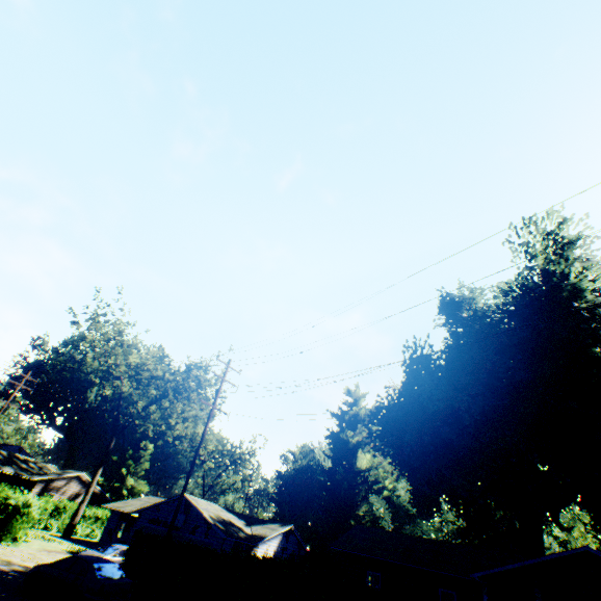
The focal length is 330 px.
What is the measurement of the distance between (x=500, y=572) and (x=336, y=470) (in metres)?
26.0

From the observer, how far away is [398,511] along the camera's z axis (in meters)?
64.9

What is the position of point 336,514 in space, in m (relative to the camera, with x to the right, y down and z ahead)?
(4.28, 25.45, 39.90)

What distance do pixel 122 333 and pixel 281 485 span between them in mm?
41305

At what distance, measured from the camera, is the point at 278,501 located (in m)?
60.8

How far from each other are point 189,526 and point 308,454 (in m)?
36.1

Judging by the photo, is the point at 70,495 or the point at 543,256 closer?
the point at 543,256

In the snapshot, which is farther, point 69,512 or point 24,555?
point 69,512

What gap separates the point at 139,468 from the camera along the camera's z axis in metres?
64.8

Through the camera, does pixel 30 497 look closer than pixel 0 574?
No

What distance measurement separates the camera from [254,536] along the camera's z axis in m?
30.5

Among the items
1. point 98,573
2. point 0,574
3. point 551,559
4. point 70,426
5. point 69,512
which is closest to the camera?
point 98,573

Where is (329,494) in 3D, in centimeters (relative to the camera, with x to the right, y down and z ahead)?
(347, 2350, 4056)

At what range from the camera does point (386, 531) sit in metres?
29.9

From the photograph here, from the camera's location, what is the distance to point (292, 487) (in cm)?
6193

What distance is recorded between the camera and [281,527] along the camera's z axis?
3313 cm

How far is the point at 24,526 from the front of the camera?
2395cm

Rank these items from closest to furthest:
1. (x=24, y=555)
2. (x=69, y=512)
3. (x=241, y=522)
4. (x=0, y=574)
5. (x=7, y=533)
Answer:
(x=0, y=574) → (x=24, y=555) → (x=7, y=533) → (x=241, y=522) → (x=69, y=512)

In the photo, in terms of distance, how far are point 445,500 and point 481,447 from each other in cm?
827

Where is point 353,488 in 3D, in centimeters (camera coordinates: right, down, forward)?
(655, 2338, 4171)

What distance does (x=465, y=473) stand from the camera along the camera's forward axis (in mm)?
26922

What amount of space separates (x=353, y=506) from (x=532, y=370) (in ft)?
87.0

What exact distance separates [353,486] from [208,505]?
18.9 m
